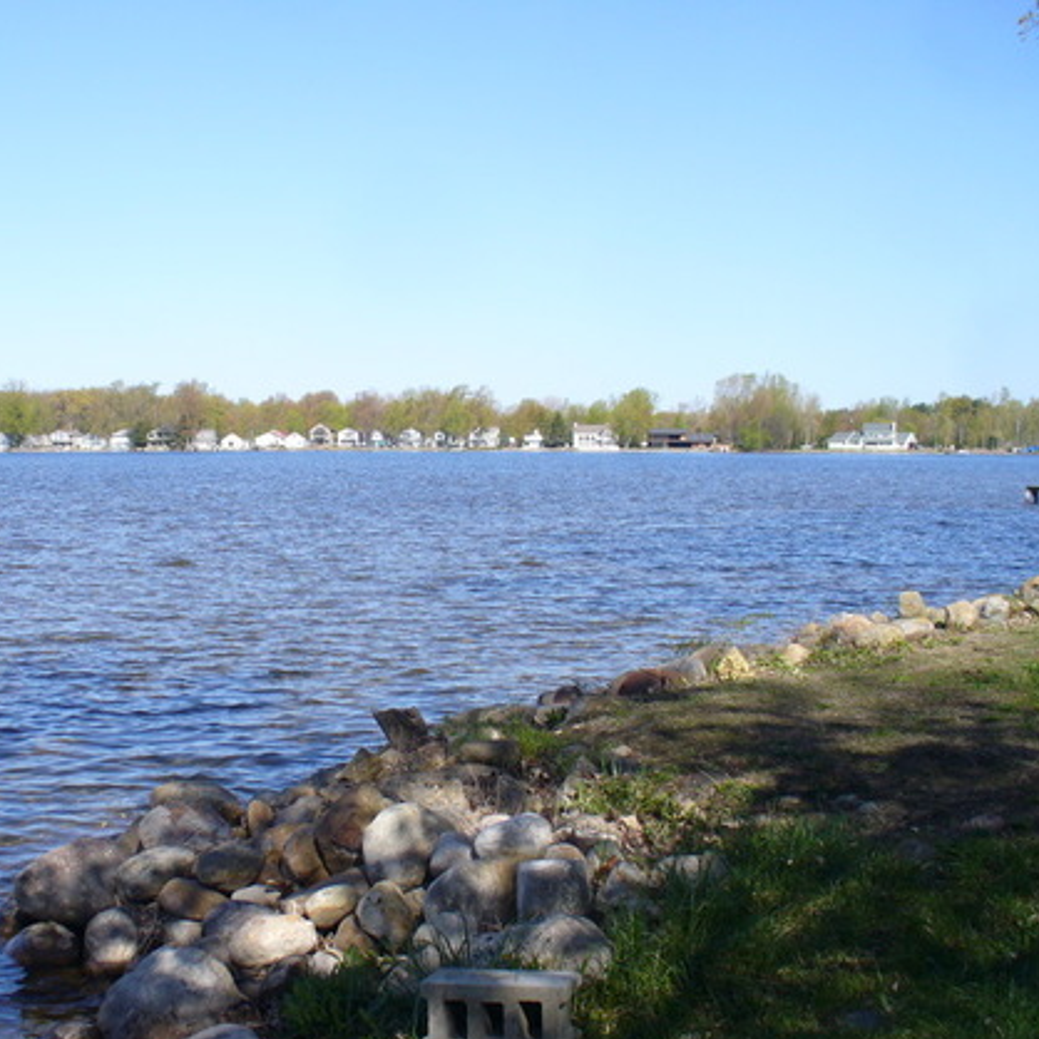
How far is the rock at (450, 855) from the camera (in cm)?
766.8
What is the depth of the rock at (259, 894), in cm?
834.8
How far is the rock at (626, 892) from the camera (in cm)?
667.6
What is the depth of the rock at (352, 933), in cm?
718.6
